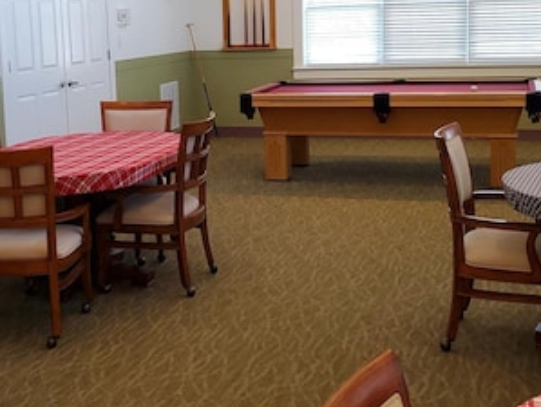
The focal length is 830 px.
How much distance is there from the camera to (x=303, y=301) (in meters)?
4.32

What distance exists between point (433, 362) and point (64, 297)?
6.28 feet

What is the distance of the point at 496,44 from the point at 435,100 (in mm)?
3292

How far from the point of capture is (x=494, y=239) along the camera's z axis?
11.8 feet

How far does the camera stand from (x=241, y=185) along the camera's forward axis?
279 inches

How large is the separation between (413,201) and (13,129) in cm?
319

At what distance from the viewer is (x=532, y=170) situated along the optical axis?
147 inches

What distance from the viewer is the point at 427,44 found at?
31.4ft

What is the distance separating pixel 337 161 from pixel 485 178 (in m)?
1.48

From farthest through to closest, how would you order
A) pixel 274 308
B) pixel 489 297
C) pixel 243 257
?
pixel 243 257 → pixel 274 308 → pixel 489 297

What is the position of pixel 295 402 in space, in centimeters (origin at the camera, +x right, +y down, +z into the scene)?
(9, 75, 324)

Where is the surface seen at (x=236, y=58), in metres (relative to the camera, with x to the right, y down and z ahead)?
(-0.42, -1.76, 10.02)

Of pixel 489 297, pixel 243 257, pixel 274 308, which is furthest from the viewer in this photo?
pixel 243 257

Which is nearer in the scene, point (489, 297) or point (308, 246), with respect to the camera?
point (489, 297)

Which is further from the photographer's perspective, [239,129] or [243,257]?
[239,129]

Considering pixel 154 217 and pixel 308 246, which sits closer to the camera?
pixel 154 217

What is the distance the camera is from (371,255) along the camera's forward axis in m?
5.09

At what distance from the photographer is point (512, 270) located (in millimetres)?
3439

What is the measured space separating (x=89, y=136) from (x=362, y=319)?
200 cm

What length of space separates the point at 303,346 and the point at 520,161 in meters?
4.82

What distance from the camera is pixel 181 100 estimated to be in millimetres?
9880

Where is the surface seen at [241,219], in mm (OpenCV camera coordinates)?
(-211, 112, 5951)

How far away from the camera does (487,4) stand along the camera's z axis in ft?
30.4
